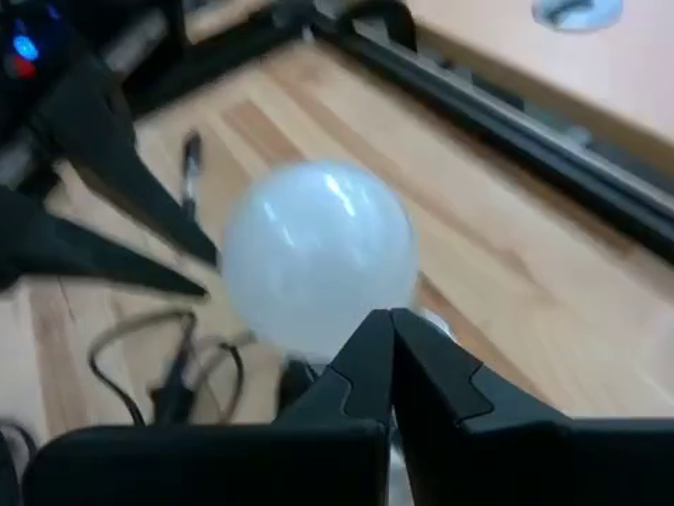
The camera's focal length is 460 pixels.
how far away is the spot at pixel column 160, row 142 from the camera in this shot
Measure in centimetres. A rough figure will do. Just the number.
43
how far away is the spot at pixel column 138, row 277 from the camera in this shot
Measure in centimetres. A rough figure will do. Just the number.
14
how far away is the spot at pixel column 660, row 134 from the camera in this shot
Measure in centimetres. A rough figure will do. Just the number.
29
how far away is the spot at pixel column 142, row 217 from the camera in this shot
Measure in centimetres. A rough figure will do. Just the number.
15
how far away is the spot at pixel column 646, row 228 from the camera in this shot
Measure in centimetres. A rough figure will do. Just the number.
24
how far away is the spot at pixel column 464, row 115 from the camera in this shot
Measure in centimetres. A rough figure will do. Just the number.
34
